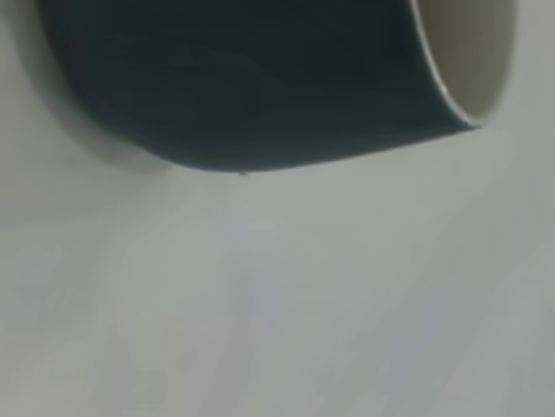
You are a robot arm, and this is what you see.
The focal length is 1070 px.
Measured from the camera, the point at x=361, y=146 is 24 cm away.
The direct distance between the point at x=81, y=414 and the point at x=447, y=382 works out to 24 cm.
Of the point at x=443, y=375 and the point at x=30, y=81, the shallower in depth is the point at x=30, y=81.
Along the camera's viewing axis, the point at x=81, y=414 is 26 cm out.
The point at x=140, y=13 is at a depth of 23 cm.
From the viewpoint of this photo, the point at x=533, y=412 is 58 cm away.
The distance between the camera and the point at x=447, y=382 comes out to 47 cm.
